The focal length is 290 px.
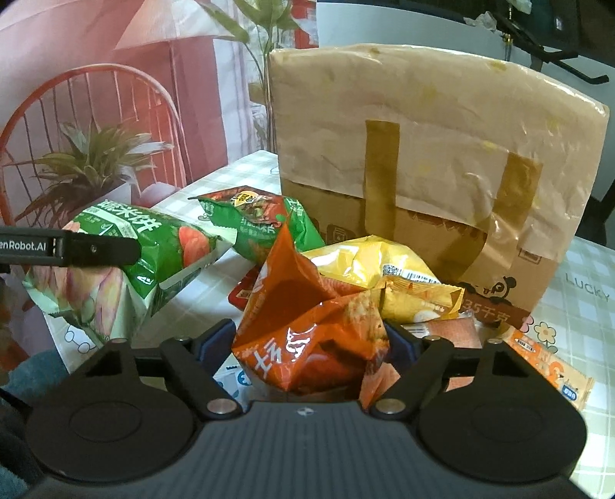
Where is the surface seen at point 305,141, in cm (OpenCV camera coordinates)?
(0.0, -10.5, 25.5)

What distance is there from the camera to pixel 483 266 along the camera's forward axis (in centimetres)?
18.0

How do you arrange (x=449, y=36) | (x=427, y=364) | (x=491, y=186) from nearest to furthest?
(x=427, y=364), (x=491, y=186), (x=449, y=36)

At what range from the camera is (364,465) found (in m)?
0.039

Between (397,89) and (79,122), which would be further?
(79,122)

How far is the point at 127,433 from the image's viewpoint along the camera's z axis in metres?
0.040

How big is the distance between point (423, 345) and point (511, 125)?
0.158 metres

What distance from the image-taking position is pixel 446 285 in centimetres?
15.7

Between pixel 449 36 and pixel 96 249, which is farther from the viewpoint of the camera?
pixel 449 36

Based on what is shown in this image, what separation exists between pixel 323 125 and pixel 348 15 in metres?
1.073

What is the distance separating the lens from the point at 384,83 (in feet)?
0.579

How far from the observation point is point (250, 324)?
11.4 cm

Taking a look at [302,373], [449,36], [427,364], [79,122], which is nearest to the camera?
[427,364]

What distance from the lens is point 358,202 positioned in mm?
257

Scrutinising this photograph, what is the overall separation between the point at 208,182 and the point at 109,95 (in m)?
0.274

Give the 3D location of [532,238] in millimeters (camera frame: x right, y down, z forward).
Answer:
(172, -12, 167)

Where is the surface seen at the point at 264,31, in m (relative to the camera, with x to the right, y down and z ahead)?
(-0.104, -0.563, 0.558)

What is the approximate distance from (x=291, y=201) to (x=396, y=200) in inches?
4.03

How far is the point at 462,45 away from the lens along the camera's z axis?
3.209 ft

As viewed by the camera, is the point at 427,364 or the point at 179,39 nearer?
the point at 427,364

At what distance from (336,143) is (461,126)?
0.110 meters

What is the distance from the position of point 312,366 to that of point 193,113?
599mm

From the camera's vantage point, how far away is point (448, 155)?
0.181m
